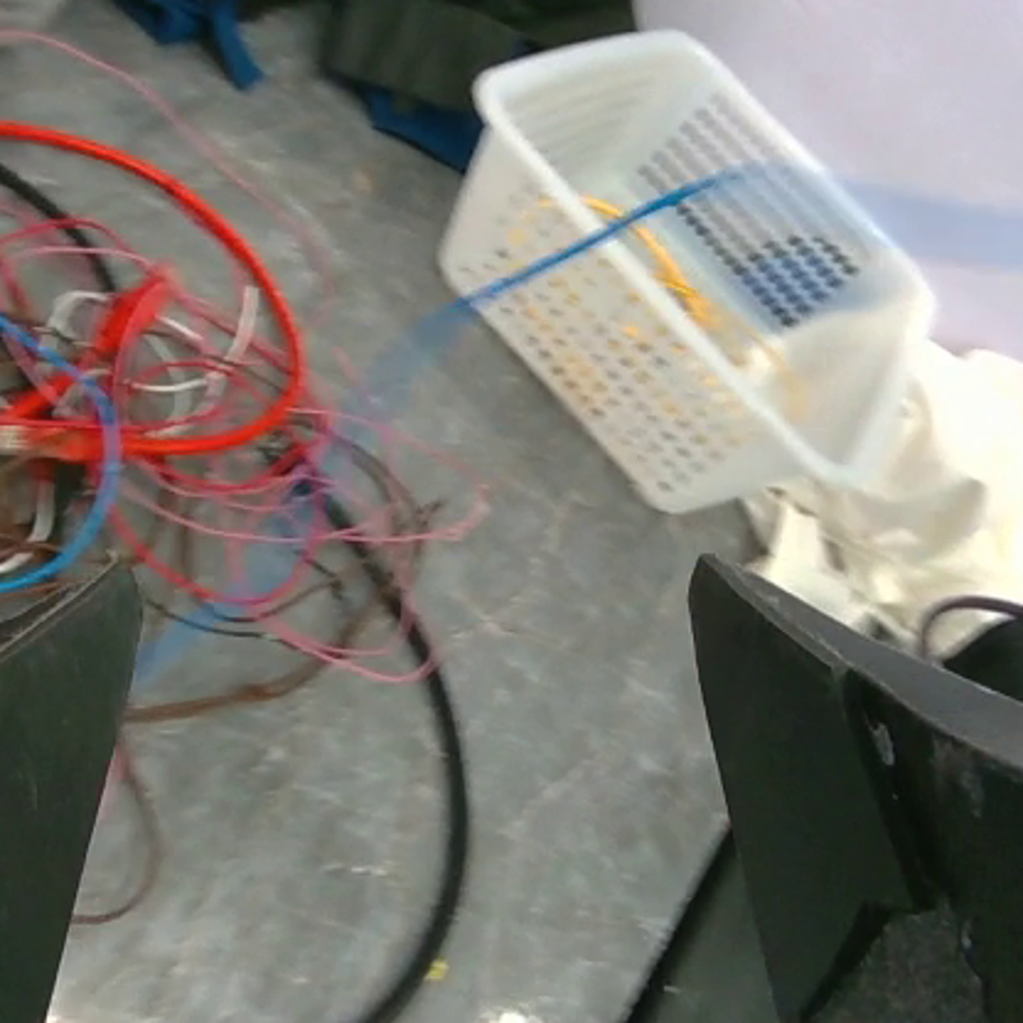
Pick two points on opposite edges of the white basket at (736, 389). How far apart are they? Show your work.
Real size ~ 26.2 cm
Opposite edges: (488, 73), (868, 475)
Size in the image = sqrt((868 - 488)**2 + (475 - 73)**2) = 553 px
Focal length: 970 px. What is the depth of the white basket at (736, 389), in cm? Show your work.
Depth = focal length * real size / size in the image = 970 * 26.2 / 553 = 46.0 cm
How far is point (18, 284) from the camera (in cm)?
36.9
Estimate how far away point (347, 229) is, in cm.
50.9
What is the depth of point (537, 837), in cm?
36.9
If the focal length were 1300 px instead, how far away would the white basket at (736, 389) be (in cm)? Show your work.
Depth = focal length * real size / size in the image = 1300 * 26.2 / 553 = 61.6 cm
